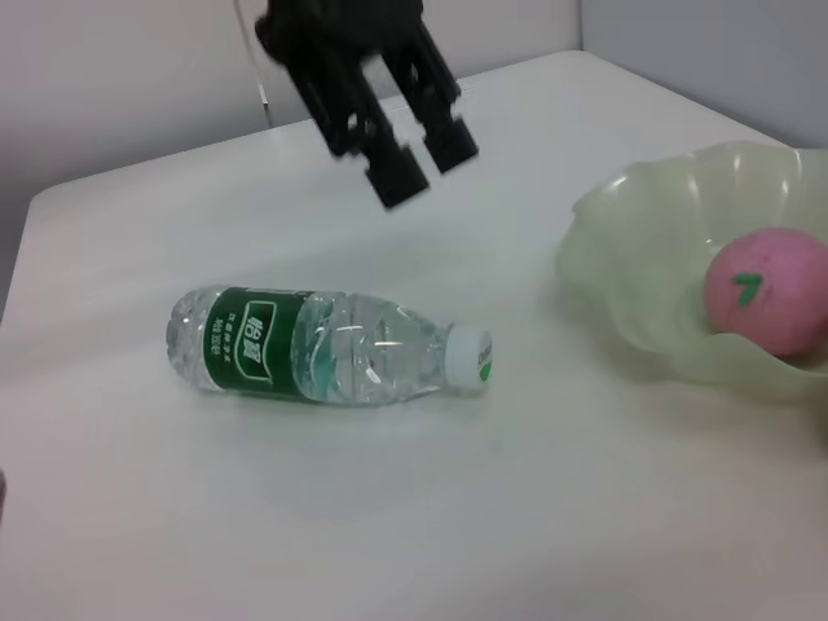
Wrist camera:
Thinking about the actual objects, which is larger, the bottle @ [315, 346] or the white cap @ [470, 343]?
the bottle
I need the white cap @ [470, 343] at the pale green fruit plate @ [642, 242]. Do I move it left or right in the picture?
right
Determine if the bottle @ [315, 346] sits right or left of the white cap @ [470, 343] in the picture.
left
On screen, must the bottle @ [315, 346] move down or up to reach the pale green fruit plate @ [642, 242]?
up
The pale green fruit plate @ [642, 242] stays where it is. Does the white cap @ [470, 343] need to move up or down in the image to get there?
up
